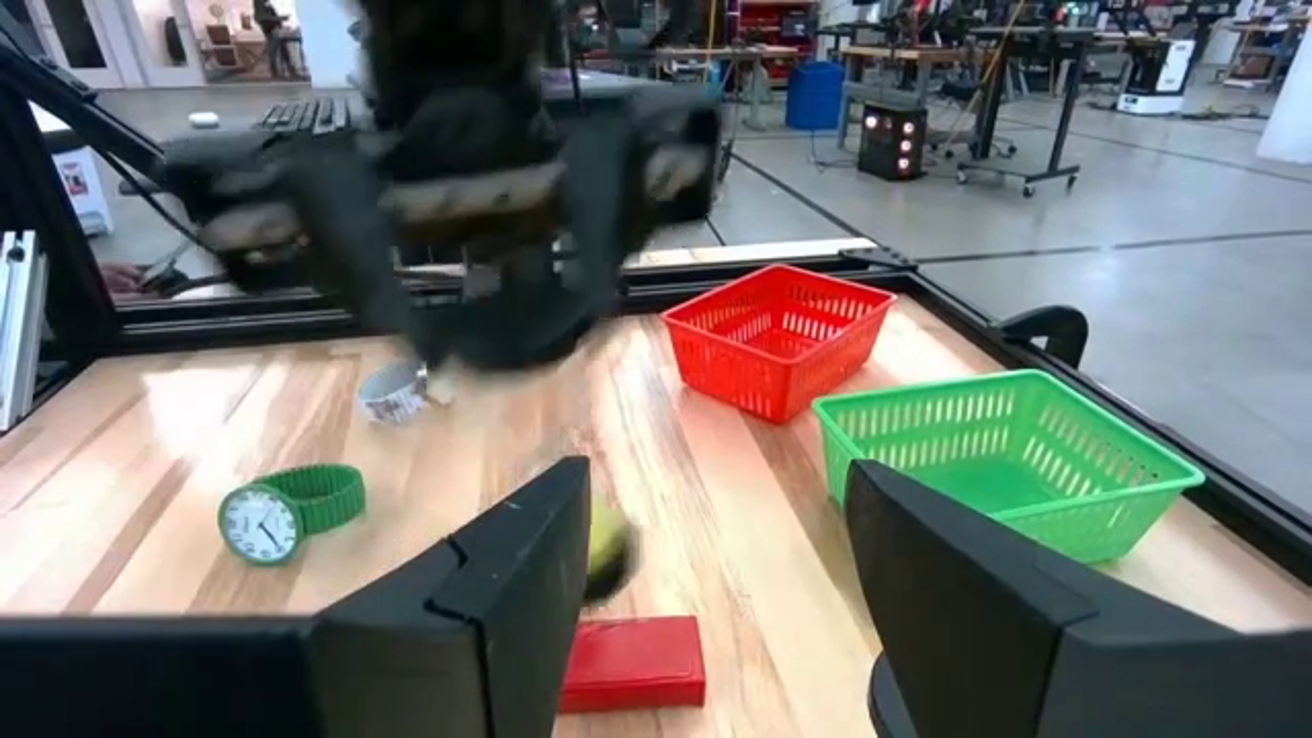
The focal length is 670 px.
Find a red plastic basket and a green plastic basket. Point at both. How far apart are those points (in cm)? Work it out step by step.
Red plastic basket: at (786, 314), depth ≈ 57.1 cm
Green plastic basket: at (999, 437), depth ≈ 40.3 cm
Gap in the image plane ≈ 13.2 cm
Depth gap = 57.1 − 40.3 = 16.8 cm
Straight-line distance = √(gap in the image plane² + depth gap²) = √(13.2² + 16.8²) = 21.4 cm
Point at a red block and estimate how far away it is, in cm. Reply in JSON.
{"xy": [636, 669], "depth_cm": 26.9}
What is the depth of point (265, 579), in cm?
33.3
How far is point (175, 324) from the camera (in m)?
0.566
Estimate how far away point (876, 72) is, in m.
4.955
